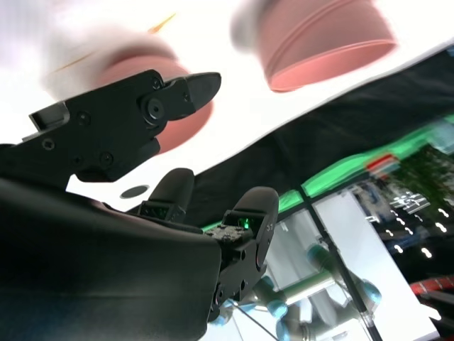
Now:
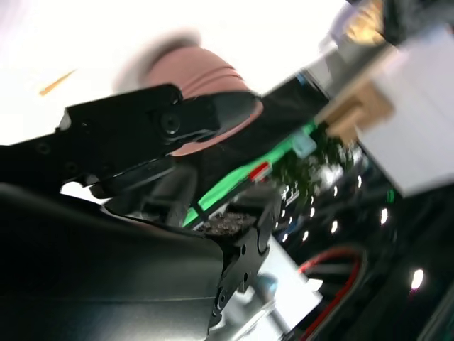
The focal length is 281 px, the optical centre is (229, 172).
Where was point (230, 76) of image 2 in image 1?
[361, 14]
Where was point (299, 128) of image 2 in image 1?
[441, 118]
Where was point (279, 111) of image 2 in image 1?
[417, 94]
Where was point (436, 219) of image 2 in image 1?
out of view
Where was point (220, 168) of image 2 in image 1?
[332, 154]
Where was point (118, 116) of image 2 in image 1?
on the gripper
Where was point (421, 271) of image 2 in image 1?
out of view
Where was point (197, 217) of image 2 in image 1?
[299, 203]
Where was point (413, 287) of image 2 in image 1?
out of view
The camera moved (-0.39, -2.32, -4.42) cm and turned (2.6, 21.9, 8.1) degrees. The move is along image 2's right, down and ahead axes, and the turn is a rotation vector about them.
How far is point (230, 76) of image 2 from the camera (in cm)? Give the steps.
Match in image 1: (361, 14)
Lens distortion: small
With the camera's turn undone = (361, 14) rotated by (-2.6, -21.9, -8.1) degrees = (224, 34)
Shift in y = 34 − 76 = -42 px
Pixels from centre = 34 − 172 = -138 px
Depth = (focal length × move down − pixels from centre × move ahead) / shift = (281 × (-2.32) − (-138) × (-4.42)) / (-42) = (-651.92 − 609.96) / (-42) = -1261.88 / (-42) = 30.0 cm
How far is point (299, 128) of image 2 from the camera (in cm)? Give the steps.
Match in image 1: (441, 118)
Lens distortion: small
With the camera's turn undone = (441, 118) rotated by (-2.6, -21.9, -8.1) degrees = (298, 122)
Shift in y = 122 − 128 = -6 px, too small to triangulate
Estimated depth ≈ 108.6 cm
